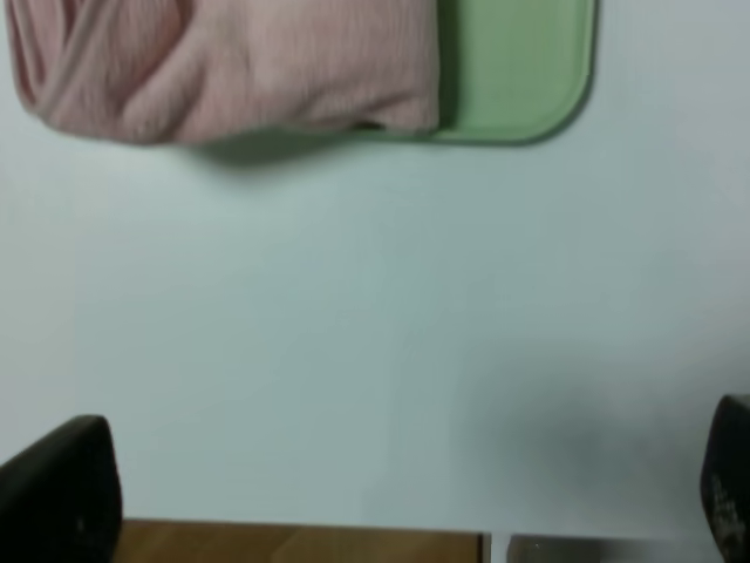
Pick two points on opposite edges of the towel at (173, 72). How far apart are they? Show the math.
Physical span ~ 17.3 cm
Endpoints: (14, 72), (438, 72)
Span in pixels = 438 - 14 = 424 px
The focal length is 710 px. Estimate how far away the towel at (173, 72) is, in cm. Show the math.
Depth = focal length * physical span / span in pixels = 710 * 17.3 / 424 = 29.0 cm
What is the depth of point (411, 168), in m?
0.359
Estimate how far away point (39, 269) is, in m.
0.388
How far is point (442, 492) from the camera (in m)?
0.378
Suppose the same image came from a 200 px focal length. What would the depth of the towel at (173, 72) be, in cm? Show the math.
Depth = focal length * physical span / span in pixels = 200 * 17.3 / 424 = 8.2 cm
